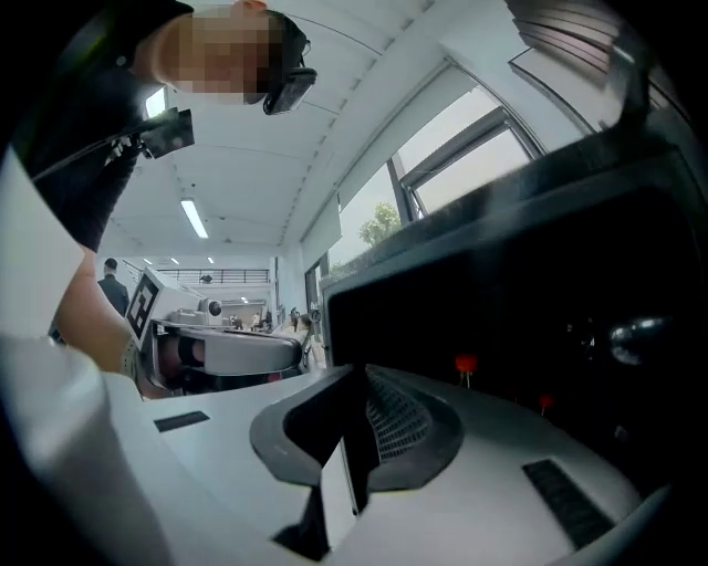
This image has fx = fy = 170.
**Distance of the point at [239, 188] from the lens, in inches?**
The point at [239, 188] sits about 79.4in away.

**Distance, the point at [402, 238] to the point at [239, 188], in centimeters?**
I'd say 293.7cm.

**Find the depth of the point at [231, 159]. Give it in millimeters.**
About 1508mm.

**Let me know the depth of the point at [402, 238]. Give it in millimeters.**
Roughly 129mm.

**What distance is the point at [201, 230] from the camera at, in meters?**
It's 2.216m away.

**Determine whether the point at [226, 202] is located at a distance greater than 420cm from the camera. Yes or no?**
no

